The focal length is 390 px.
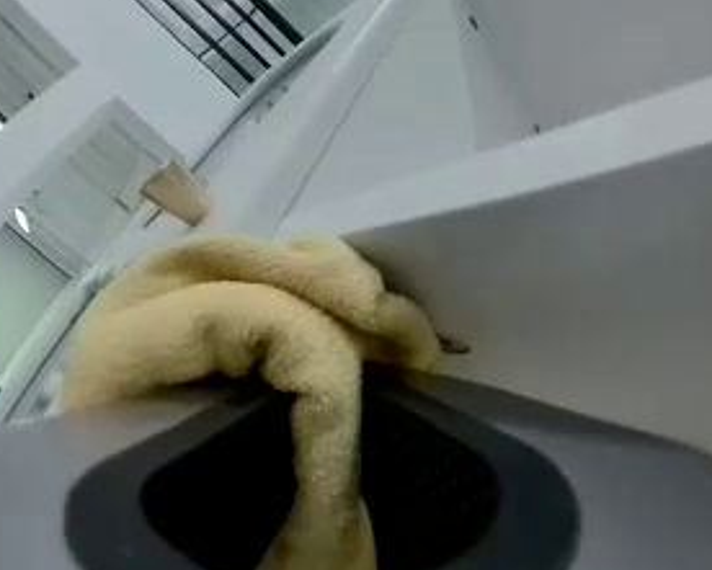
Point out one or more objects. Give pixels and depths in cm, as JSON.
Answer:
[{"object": "cloth", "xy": [259, 346], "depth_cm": 9.1}]

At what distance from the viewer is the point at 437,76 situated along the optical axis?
0.21 meters

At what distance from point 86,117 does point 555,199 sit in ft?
5.70

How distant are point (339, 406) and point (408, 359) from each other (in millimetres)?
25

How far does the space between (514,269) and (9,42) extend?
9.707 ft

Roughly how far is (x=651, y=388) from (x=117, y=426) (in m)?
0.14

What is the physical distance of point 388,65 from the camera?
0.565 feet

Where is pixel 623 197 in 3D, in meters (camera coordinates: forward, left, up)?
(0.055, -0.043, 0.012)

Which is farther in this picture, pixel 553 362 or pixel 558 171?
pixel 553 362

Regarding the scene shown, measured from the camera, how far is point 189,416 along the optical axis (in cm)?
7.8

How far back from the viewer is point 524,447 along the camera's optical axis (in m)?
0.07

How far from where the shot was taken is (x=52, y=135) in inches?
45.51

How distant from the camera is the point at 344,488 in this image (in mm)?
100

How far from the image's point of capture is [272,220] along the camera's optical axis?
120mm

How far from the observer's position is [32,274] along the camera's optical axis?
13.972 feet

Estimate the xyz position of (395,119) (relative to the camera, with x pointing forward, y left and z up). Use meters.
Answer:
(0.171, -0.020, 0.077)

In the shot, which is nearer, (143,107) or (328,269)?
(328,269)
